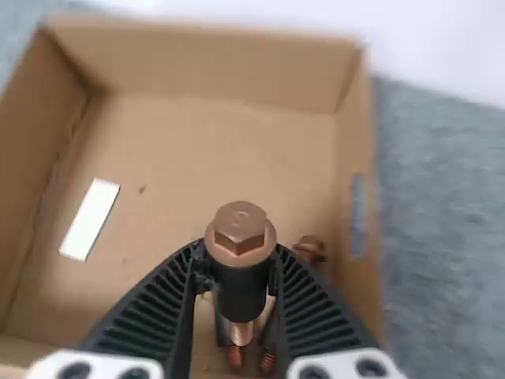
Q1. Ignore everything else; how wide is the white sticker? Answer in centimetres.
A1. Maybe 1.9 centimetres.

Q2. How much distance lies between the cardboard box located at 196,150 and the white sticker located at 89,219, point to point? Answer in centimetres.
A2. 8.2 centimetres or so.

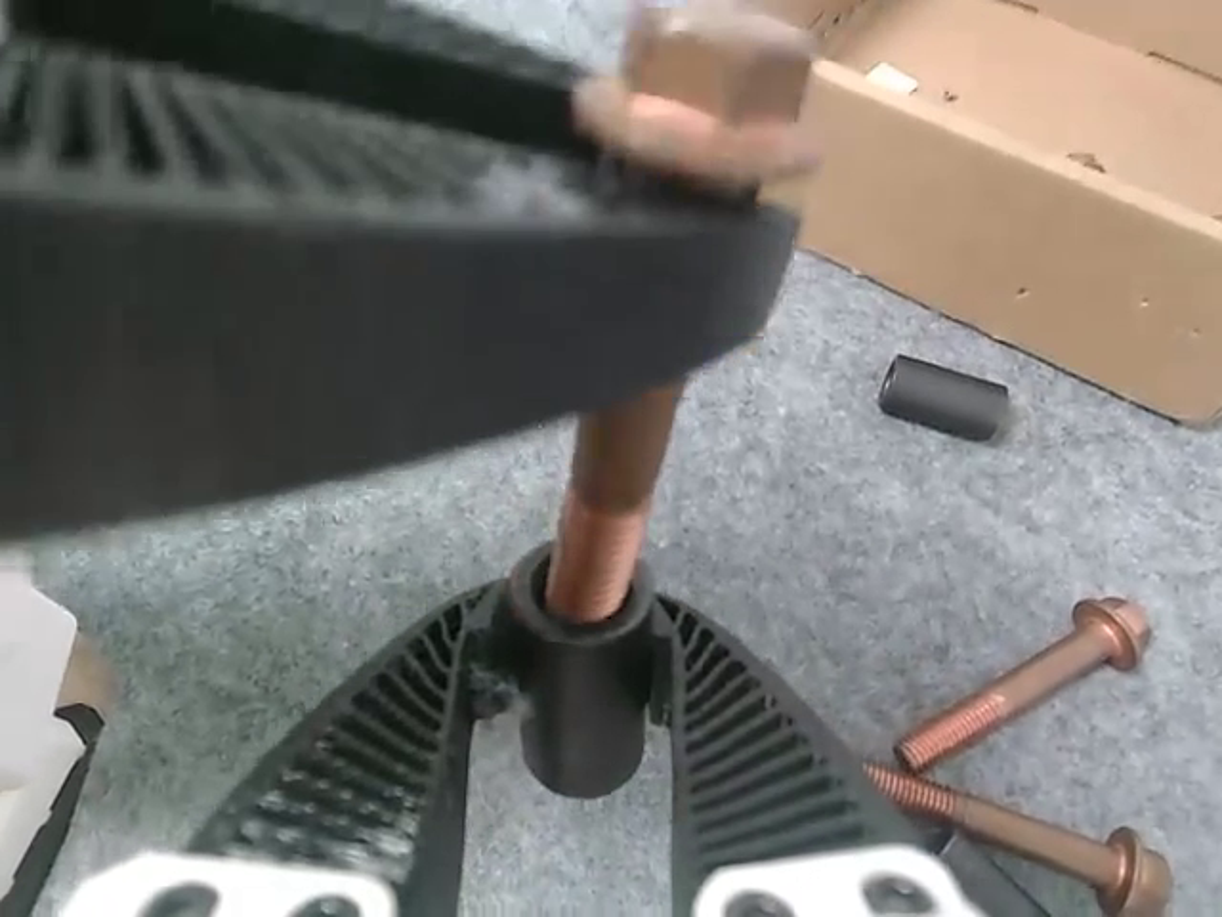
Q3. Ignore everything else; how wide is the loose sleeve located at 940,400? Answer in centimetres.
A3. Maybe 1.8 centimetres.

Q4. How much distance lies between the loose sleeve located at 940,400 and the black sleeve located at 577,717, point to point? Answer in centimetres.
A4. 18.2 centimetres or so.

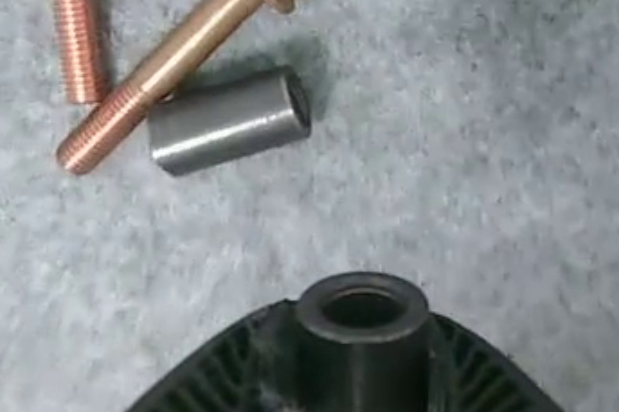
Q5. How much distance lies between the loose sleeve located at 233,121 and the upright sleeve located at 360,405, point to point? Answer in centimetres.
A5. 8.5 centimetres or so.

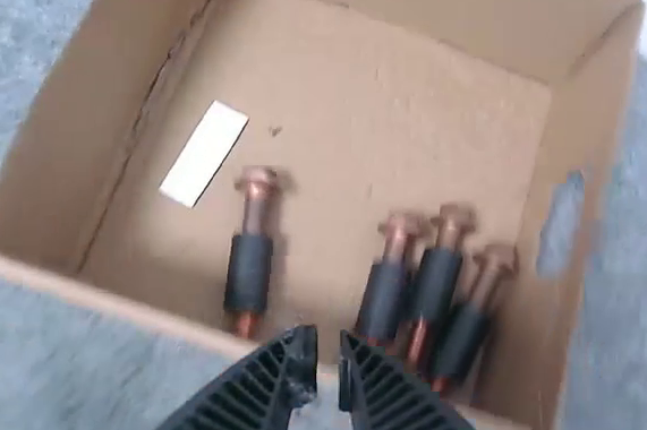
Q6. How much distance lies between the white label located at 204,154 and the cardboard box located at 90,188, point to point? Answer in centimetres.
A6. 5.2 centimetres or so.

